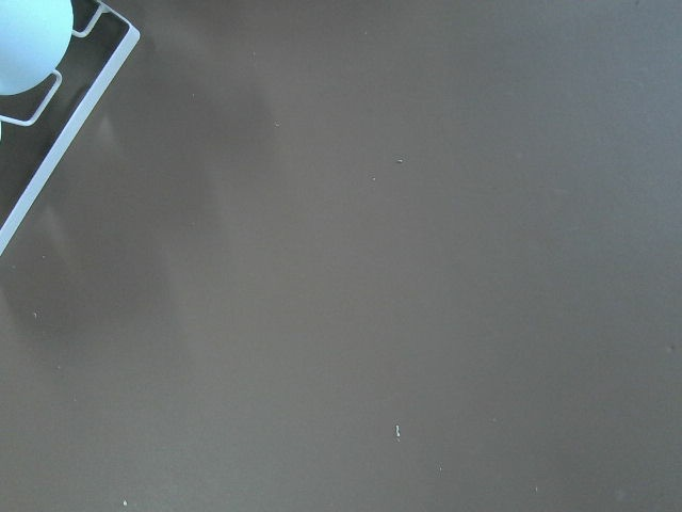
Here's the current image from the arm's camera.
Checking: how far is point [437, 38] from my camera right now, in mm? No need to be exact. In this image, the depth of point [437, 38] is roughly 345 millimetres.
Work out how far point [535, 381] is from the camera's viewpoint. (in mm) No need to be exact. Point [535, 381] is at a depth of 352 millimetres.
point [563, 122] further than 260 millimetres from cam yes
please estimate depth for point [509, 398]
(in mm) No need to be exact. The distance between the camera and point [509, 398] comes out to 353 millimetres.
depth from camera for point [635, 458]
(in mm) No need to be exact. In camera coordinates, point [635, 458] has a depth of 352 millimetres.
Tell me the distance between the camera and point [513, 409]. (in mm) No need to be exact. Point [513, 409] lies at roughly 353 millimetres from the camera.
depth of point [290, 80]
(in mm) No need to be exact. From where the picture was taken, point [290, 80] is about 348 millimetres away.
